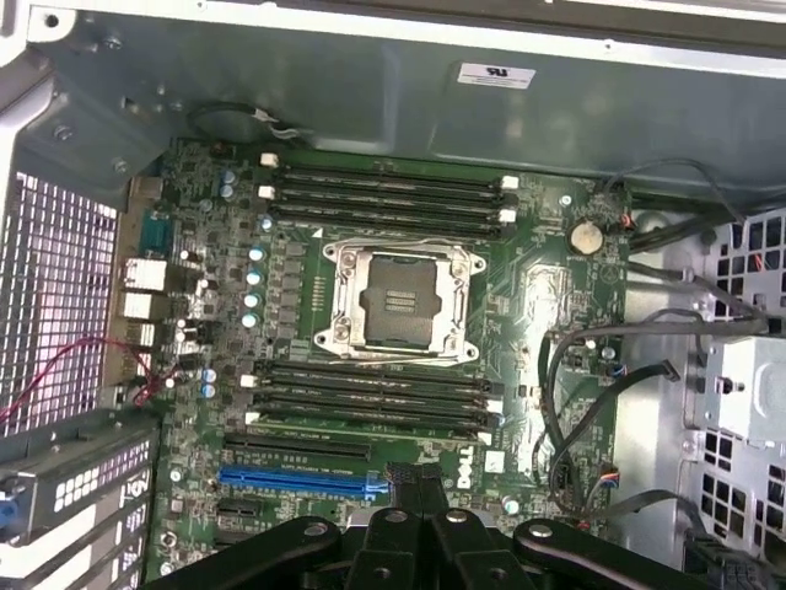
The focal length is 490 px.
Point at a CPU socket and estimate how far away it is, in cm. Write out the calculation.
Location: (399, 291)
Edge pixels: (333, 299), (467, 304)
Size in the image = sqrt((467 - 333)^2 + (304 - 299)^2) = 134 px
True size ≈ 8.4 cm
Depth = focal length * true size / size in the image = 490 * 8.4 / 134 = 30.7 cm
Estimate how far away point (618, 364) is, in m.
0.299
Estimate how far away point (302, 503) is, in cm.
30.1
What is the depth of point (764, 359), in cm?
22.5
